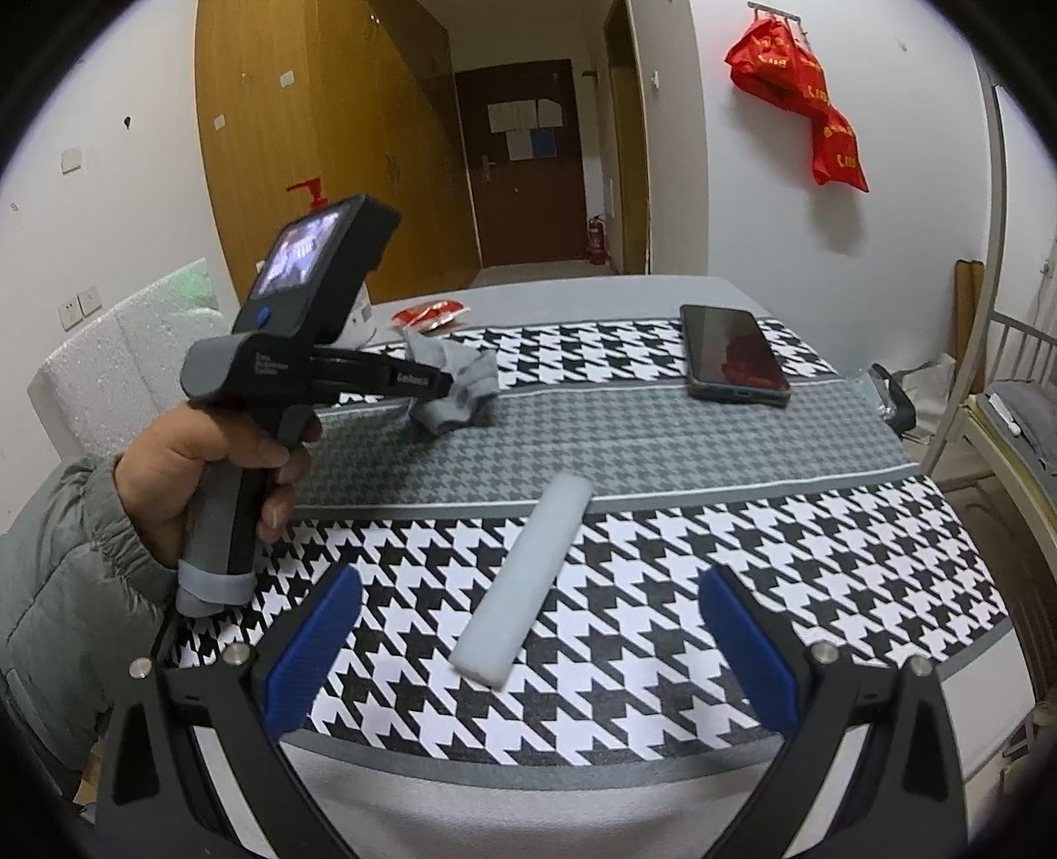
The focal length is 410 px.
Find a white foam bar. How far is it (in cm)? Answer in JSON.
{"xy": [489, 642], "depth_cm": 13.7}
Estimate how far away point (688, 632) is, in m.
0.139
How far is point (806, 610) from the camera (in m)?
0.133
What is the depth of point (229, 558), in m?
0.146
